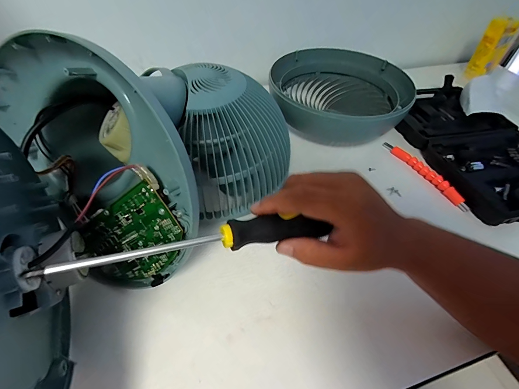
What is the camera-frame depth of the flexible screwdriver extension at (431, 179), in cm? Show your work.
Opposite edges: (385, 141), (469, 210)
Actual span across the view ≈ 17.6 cm
Span in the image = sqrt((469 - 385)^2 + (210 - 141)^2) = 109 px
Focal length ≈ 280 px
Distance = focal length * actual span / span in the image = 280 * 17.6 / 109 = 45.2 cm
